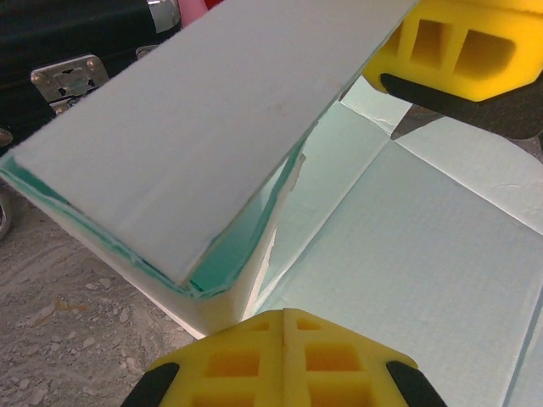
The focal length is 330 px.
Operator: Quick one: depth of the paper box at (425,253), in inches? Roughly is fine. Just the number.
Robot: 6
Operator: The surface at (92,27): less than 9.8 inches from camera? Return a boolean.
Robot: True
Operator: Compute the depth of the surface at (414,47) in camera coordinates. I need it in inches. Roughly is fine. Just the number.
Robot: 3
Operator: I want to know how far the paper box at (425,253) is from the surface at (414,47). I need it in inches. Roughly is fine. Just the number.
Robot: 4
